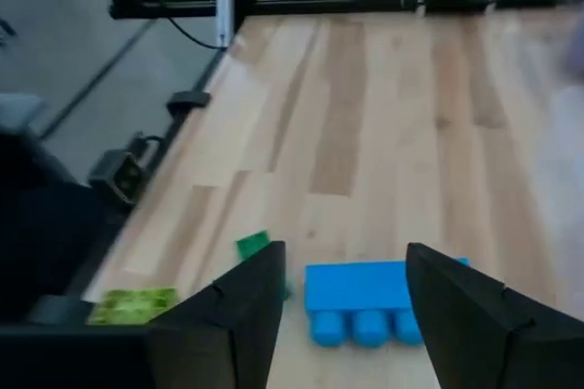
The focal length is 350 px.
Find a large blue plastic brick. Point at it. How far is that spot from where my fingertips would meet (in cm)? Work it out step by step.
Where the fingertips would meet: at (347, 257), depth ≈ 10.9 cm
Large blue plastic brick: at (358, 304), depth ≈ 26.4 cm
Forward = object depth - fingertip depth = 26.4 - 10.9 = 15.5 cm
Right of the fingertips ≈ 2.3 cm
Down from the fingertips ≈ 6.1 cm
Straight-line distance = √(forward² + right² + down²) = √(15.5² + 2.3² + 6.1²) = 16.8 cm
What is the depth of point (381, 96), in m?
0.463
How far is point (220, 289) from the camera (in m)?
0.073
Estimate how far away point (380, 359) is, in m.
0.267
